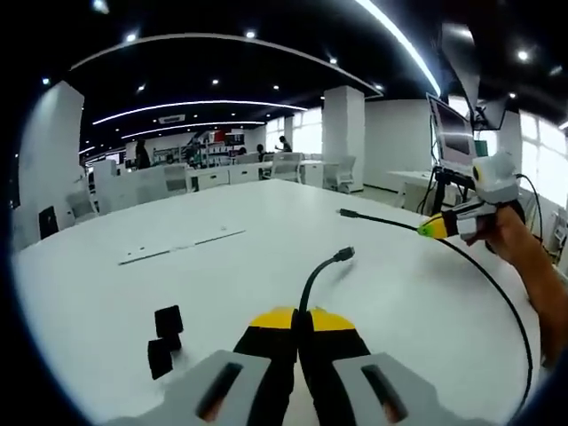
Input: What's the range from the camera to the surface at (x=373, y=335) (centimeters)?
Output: About 14.3 cm
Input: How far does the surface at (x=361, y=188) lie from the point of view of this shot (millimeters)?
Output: About 4321 mm
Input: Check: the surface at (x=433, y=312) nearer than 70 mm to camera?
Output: Nope
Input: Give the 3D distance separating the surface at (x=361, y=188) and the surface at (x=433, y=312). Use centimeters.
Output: About 447.5 cm
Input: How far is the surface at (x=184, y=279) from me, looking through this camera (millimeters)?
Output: About 219 mm
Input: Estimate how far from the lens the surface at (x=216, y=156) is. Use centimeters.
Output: About 466.3 cm
